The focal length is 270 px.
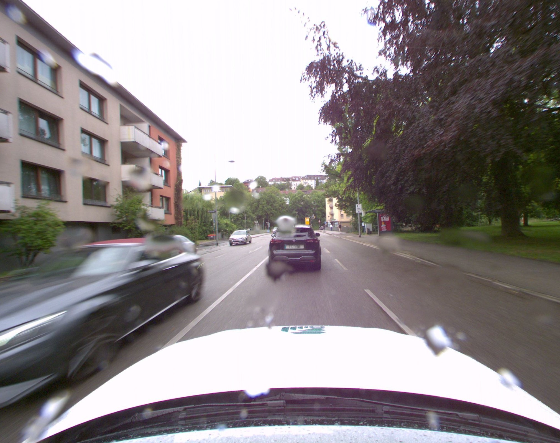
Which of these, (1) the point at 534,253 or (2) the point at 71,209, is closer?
(1) the point at 534,253

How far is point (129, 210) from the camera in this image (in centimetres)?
1833

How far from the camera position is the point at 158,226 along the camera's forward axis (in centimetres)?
2121

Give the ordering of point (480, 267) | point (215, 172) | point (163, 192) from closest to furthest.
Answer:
point (480, 267)
point (163, 192)
point (215, 172)

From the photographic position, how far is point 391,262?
10321 millimetres

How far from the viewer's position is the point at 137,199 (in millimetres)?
19274

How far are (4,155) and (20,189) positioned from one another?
57.6 inches

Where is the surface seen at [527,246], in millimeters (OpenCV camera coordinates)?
(10337, 1028, 10432)

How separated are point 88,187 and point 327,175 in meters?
30.8

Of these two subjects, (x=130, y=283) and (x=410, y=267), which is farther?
(x=410, y=267)

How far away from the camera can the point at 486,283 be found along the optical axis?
6337mm

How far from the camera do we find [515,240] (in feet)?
42.6

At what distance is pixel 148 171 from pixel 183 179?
815 cm

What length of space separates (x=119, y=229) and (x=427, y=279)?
2053 cm

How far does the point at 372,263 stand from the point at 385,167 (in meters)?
7.50

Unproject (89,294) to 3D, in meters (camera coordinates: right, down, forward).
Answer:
(-2.24, 0.85, 3.38)

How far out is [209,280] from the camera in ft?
21.8

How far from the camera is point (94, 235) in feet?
59.3

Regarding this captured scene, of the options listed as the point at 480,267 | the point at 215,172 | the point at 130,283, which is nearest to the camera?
the point at 130,283

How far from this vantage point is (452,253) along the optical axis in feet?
35.8

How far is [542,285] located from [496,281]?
2.85 feet

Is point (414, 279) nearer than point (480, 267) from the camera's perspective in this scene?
Yes

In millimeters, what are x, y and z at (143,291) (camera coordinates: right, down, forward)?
(-1952, 1006, 4048)
